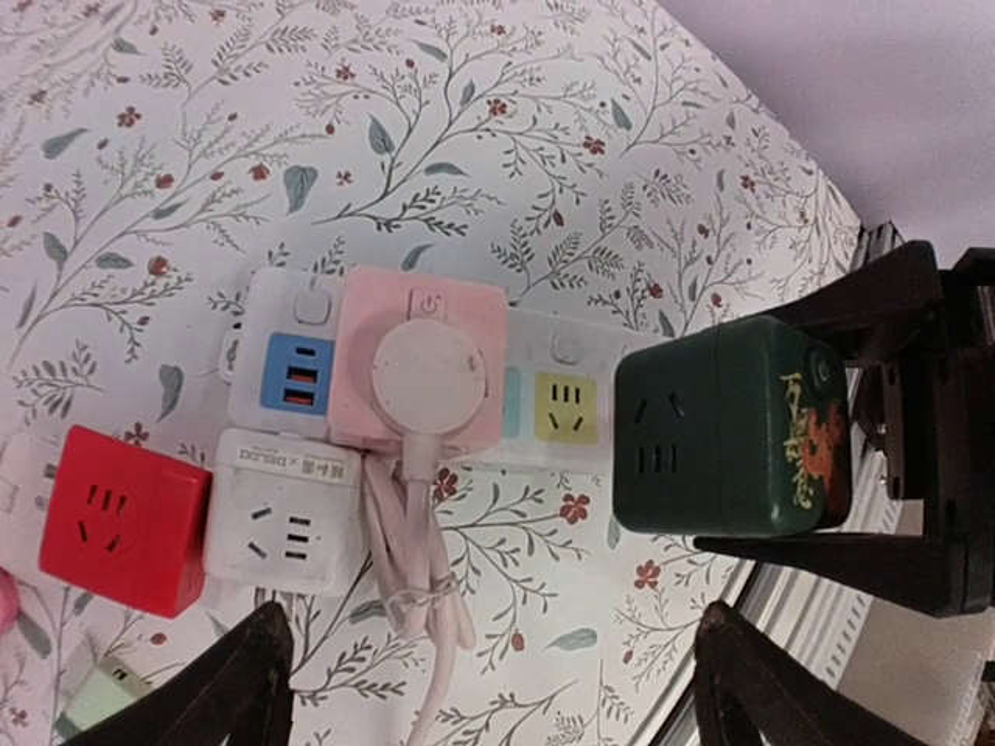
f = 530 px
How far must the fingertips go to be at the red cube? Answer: Straight-line range from the fingertips to the red cube: 145 mm.
